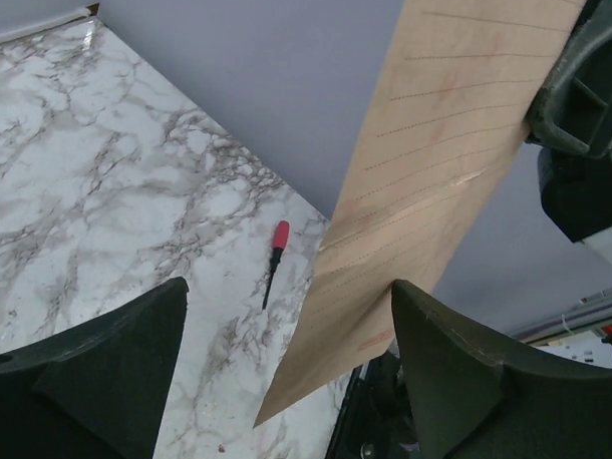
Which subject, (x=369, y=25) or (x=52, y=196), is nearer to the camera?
(x=52, y=196)

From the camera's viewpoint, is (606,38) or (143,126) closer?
(606,38)

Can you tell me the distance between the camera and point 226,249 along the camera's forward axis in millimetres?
611

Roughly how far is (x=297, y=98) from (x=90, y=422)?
26.28 inches

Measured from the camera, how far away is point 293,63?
658mm

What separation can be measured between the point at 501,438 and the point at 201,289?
52.3 cm

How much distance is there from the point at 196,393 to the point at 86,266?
20.7 cm

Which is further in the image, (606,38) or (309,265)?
(309,265)

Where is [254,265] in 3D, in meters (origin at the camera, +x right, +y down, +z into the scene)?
(-0.082, 0.057, 0.628)

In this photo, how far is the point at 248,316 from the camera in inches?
22.66

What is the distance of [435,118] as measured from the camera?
0.371 feet

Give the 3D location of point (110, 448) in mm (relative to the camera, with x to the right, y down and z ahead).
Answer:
(-46, 52, 91)

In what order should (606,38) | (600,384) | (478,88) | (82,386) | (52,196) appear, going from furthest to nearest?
(52,196)
(606,38)
(478,88)
(82,386)
(600,384)

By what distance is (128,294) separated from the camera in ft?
1.616

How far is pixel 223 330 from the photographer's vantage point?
1.776 feet

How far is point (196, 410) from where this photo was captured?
47.0 centimetres

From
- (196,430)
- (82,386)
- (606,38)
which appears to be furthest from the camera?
(196,430)

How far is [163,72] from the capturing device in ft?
2.387

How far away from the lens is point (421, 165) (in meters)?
0.121

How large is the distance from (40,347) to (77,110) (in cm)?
60.6

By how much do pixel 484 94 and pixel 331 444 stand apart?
0.551m

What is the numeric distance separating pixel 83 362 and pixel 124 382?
21mm

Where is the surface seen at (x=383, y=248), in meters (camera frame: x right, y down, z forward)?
(0.026, 0.006, 0.134)
